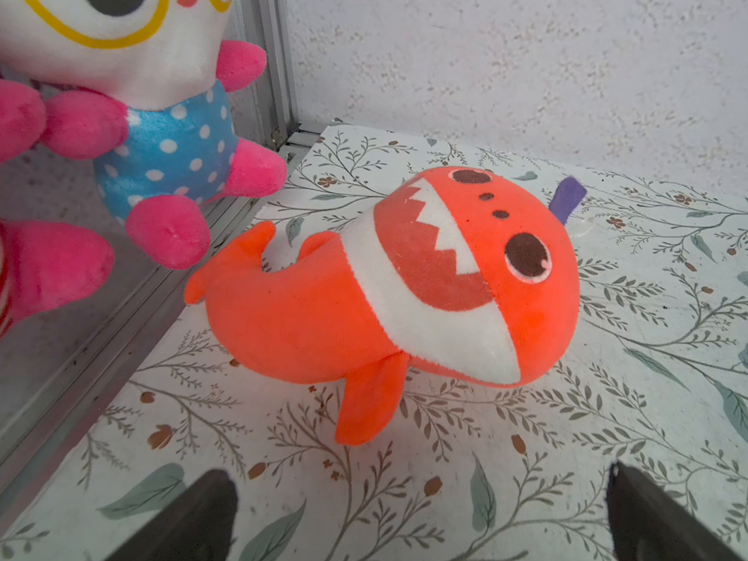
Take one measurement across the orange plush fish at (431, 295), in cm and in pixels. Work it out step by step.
True size: about 15.0 cm
Endpoints: (236, 357), (573, 250)
Size in the image = sqrt((573 - 236)^2 + (357 - 250)^2) = 354 px
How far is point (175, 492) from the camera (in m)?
0.174
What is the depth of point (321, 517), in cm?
17.2
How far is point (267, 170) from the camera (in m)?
0.236
